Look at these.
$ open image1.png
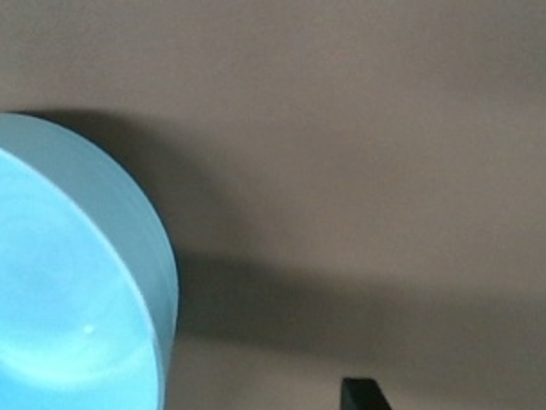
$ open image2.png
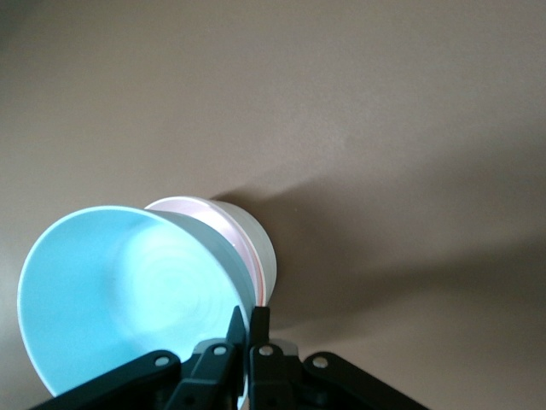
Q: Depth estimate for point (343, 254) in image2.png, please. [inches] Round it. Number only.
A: 10
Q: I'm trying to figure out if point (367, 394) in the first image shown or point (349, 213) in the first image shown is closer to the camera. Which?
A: point (367, 394) in the first image shown
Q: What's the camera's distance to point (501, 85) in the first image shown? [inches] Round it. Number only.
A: 7
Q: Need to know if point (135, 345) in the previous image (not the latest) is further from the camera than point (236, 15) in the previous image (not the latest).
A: yep
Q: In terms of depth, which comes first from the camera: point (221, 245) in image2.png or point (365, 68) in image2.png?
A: point (221, 245) in image2.png
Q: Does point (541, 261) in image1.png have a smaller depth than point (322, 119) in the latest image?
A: yep
